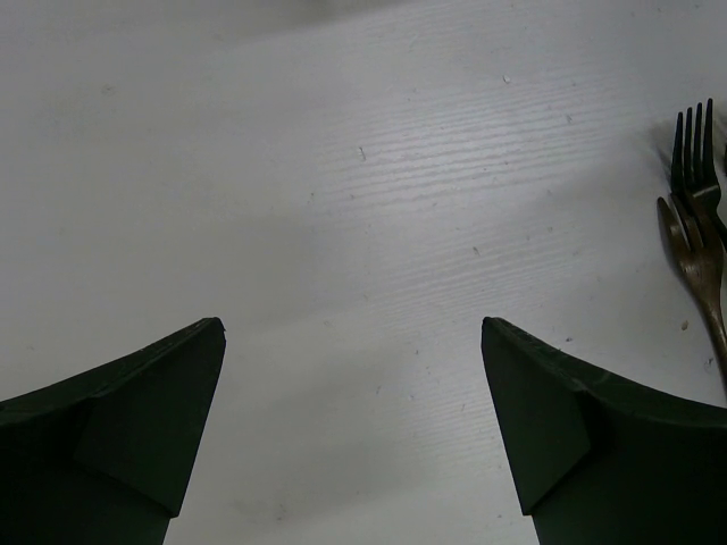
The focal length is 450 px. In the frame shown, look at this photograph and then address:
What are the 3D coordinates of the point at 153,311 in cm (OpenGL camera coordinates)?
(-11.1, -1.7, -23.1)

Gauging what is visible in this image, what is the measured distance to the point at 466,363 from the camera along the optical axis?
9.65 inches

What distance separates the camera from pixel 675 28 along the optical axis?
245 millimetres

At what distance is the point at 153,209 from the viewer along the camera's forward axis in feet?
0.752

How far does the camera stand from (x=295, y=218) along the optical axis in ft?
0.770

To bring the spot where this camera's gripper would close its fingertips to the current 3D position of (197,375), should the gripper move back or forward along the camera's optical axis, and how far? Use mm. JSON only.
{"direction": "back", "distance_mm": 23}

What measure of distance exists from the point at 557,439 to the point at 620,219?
200mm

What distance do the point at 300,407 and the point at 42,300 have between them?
0.473ft

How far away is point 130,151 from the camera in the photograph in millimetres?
227

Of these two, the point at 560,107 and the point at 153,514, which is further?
the point at 560,107

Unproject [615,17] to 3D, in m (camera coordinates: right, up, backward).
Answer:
(0.137, 0.144, -0.242)

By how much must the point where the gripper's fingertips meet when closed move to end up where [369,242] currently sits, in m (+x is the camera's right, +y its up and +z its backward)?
(0.007, 0.036, -0.089)

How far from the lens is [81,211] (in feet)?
0.742

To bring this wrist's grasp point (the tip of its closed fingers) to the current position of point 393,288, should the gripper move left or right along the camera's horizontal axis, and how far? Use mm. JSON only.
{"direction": "right", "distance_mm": 20}

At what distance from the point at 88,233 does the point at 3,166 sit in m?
0.052

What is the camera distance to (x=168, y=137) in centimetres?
22.8

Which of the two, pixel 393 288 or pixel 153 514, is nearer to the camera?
pixel 153 514

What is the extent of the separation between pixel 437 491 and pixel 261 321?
0.445 ft

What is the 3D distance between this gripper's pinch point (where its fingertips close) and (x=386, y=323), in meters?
0.093

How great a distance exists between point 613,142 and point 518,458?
206mm

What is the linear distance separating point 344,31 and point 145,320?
0.605ft

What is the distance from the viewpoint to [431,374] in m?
0.244

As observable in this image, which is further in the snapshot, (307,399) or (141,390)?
(307,399)

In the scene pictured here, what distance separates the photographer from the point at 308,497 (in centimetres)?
24.2

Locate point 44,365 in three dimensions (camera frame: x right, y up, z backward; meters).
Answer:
(-0.167, -0.045, -0.228)
